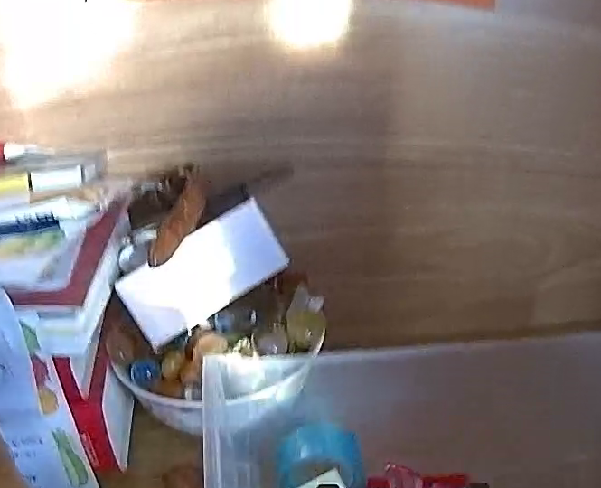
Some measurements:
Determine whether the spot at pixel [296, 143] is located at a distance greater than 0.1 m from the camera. Yes
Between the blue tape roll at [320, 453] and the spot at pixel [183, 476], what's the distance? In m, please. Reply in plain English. A string stretched from the blue tape roll at [320, 453] to the spot at pixel [183, 476] would measure 0.076 m.
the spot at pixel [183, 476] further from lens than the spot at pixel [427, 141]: No
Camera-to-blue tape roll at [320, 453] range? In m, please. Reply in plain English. The blue tape roll at [320, 453] has a depth from the camera of 0.217 m.
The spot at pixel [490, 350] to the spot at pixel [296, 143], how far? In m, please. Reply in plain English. The 3D distance between the spot at pixel [490, 350] and the spot at pixel [296, 143] comes to 0.149 m.
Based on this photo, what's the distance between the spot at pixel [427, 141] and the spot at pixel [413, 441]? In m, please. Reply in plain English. The spot at pixel [427, 141] and the spot at pixel [413, 441] are 0.163 m apart.
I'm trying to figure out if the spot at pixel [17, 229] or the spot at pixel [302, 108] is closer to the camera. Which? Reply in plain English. Of the spot at pixel [17, 229] and the spot at pixel [302, 108], the shallower in depth is the spot at pixel [17, 229].
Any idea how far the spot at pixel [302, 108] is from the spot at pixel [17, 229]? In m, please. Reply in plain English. Between the spot at pixel [302, 108] and the spot at pixel [17, 229], the distance is 0.157 m.
